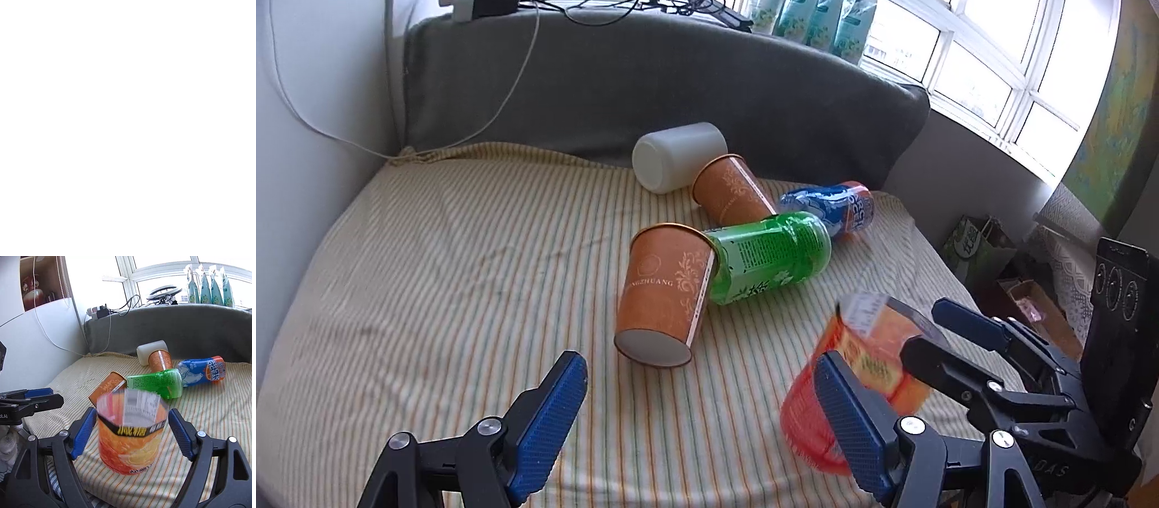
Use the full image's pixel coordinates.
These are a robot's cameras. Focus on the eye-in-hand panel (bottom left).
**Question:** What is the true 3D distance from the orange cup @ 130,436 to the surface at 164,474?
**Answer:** 110mm

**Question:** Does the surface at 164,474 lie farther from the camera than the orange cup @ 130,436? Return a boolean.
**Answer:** true

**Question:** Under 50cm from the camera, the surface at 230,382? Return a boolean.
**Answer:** true

